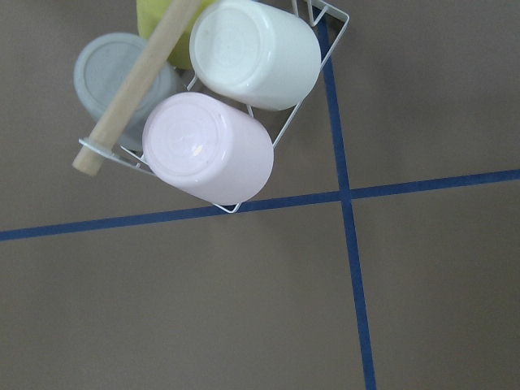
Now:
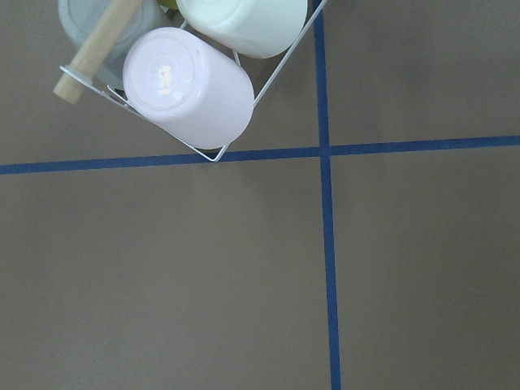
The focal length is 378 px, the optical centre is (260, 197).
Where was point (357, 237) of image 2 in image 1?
[386, 283]
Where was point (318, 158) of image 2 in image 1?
[339, 203]
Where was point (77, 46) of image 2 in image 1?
[95, 117]
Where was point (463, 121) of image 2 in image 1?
[484, 155]
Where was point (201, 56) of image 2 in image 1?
[223, 119]
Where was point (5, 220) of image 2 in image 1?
[19, 287]
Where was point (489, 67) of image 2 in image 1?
[504, 100]
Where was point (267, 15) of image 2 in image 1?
[285, 71]
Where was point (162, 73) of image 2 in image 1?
[184, 139]
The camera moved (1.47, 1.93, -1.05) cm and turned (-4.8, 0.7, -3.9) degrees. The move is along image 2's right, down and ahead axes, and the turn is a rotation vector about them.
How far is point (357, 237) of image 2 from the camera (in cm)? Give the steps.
Same point in image 1: (386, 283)
Lens distortion: small
With the camera's turn undone = (386, 283) rotated by (4.8, -0.7, 3.9) degrees = (374, 258)
Shift in y = 258 - 237 = 21 px
Pixels from centre = 258 - 197 = 61 px
Depth = (focal length * move down - pixels from centre * move ahead) / shift = (378 * 1.93 - 61 * (-1.05)) / 21 = (729.54 - (-64.05)) / 21 = 793.59 / 21 = 37.8 cm
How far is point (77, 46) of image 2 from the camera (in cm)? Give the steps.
Same point in image 1: (95, 117)
Lens distortion: small
With the camera's turn undone = (95, 117) rotated by (4.8, -0.7, 3.9) degrees = (93, 71)
Shift in y = 71 - 46 = 25 px
Pixels from centre = 71 - 197 = -126 px
Depth = (focal length * move down - pixels from centre * move ahead) / shift = (378 * 1.93 - (-126) * (-1.05)) / 25 = (729.54 - 132.3) / 25 = 597.24 / 25 = 23.9 cm
